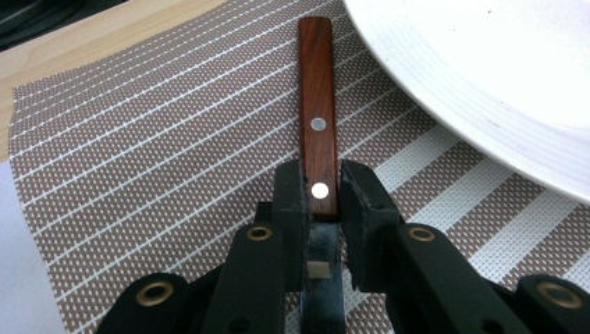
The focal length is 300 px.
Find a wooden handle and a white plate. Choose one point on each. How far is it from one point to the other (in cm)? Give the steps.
Wooden handle: at (316, 59), depth: about 11.6 cm
White plate: at (486, 59), depth: about 13.3 cm
Difference across the image: about 7.7 cm
Depth difference = 13.3 - 11.6 = 1.7 cm
Distance = sqrt(difference across the image^2 + depth difference^2) = sqrt(7.7^2 + 1.7^2) = 7.9 cm
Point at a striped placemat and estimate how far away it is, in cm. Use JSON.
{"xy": [155, 134], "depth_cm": 12.4}
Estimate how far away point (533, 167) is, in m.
0.080
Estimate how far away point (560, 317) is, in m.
0.051
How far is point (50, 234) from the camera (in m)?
0.107
